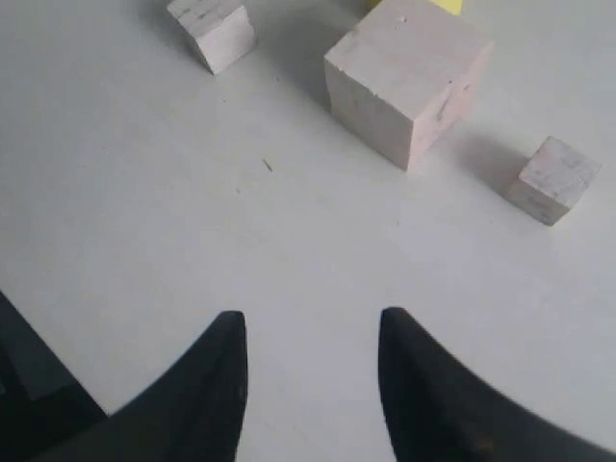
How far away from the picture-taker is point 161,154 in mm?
414

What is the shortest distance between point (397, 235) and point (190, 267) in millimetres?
163

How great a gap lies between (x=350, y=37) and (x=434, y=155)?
4.45 inches

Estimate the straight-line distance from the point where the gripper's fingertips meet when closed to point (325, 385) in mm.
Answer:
225

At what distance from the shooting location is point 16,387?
0.41 metres

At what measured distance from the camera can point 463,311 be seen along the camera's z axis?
13.02 inches

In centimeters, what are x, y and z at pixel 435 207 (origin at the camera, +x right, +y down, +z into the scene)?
(9.8, -0.4, 35.9)

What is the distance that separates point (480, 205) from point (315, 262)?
0.428 ft

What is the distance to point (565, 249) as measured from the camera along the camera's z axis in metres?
0.34

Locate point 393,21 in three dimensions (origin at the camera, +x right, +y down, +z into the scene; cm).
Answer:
(6.0, -13.1, 32.8)

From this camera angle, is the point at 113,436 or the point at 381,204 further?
the point at 381,204

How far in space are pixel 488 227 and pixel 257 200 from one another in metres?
0.18

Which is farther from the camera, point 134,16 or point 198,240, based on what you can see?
point 134,16

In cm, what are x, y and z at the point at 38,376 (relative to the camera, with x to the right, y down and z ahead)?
(-22.7, 14.0, 40.7)

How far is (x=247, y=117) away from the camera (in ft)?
1.35

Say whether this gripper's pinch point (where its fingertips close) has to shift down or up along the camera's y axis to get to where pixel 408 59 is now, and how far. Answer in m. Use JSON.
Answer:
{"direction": "up", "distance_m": 0.135}

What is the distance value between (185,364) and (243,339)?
23mm

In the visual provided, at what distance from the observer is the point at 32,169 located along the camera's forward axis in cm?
42.9

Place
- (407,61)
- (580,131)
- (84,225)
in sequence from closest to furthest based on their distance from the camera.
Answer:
(407,61) < (580,131) < (84,225)

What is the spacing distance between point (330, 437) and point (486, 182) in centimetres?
21.4

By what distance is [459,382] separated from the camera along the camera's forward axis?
0.08m

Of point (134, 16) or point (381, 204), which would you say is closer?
point (381, 204)

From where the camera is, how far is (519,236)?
34.3cm

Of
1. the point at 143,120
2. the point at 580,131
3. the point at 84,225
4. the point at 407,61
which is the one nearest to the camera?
the point at 407,61

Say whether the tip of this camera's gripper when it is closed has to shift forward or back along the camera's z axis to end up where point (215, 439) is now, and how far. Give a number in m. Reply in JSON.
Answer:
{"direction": "back", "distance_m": 0.034}

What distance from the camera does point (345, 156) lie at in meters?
0.39

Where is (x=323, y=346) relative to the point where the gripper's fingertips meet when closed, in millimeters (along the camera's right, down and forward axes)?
(11, 61, 217)
